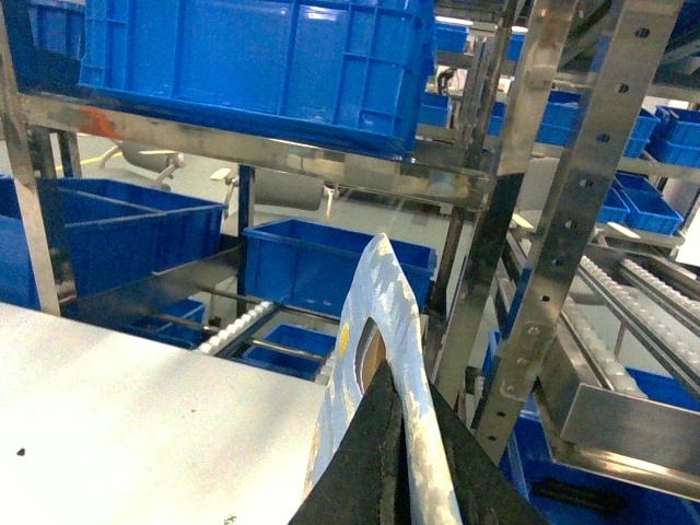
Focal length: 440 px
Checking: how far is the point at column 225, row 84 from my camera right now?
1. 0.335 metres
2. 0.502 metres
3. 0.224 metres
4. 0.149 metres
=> 2
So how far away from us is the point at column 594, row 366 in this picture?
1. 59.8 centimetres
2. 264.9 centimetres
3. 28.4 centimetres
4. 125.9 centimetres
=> 1
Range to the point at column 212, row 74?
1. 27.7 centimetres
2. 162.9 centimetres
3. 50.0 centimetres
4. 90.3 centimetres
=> 3
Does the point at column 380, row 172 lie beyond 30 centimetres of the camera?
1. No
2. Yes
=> 2
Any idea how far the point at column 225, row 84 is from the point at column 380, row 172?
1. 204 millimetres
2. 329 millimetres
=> 1
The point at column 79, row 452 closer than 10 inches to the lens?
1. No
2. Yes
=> 1
